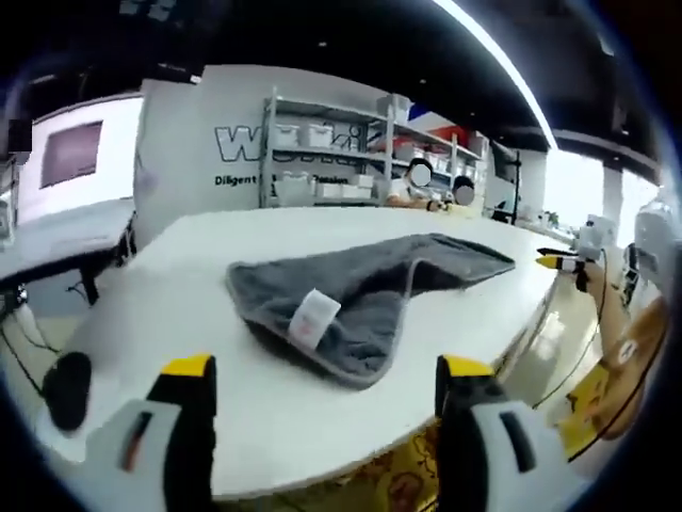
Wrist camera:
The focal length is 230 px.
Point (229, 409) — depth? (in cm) 13.4 centimeters
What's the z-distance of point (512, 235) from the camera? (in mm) 965 millimeters
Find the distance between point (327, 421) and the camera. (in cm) 13.6 centimeters
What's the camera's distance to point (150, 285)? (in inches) 11.7 inches
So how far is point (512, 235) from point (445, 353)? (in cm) 117.8 centimeters
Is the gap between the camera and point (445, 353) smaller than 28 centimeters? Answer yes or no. Yes
